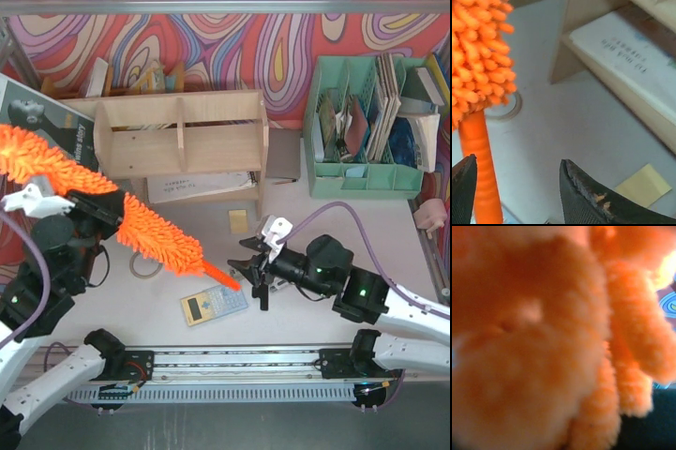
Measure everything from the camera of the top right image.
[request] The handle seen at (481,191) — depth? Tell me briefly.
[reply] Close to 21.9 cm.
[request] In this image, which is closer: the spot at (510,174) or the spot at (497,200)? Answer in a sentence.
[reply] It's the spot at (497,200).
[request] What's the distance from my viewpoint to the spot at (623,146)? Tell me briefly.
[reply] 50.6 cm or so.
[request] Depth of the spot at (631,192) from the viewer? Tell me briefly.
[reply] Approximately 45.0 cm.
[request] Give me the depth of the spot at (558,214). Tell me briefly.
[reply] 40.7 cm from the camera.
[request] how far away is the spot at (666,132) from the camera in this shot
Answer in a sentence.
[reply] It's roughly 38.2 cm from the lens.
[request] How far is the spot at (492,220) from me, looking through this camera? Answer in a sentence.
[reply] It's about 22.8 cm away.
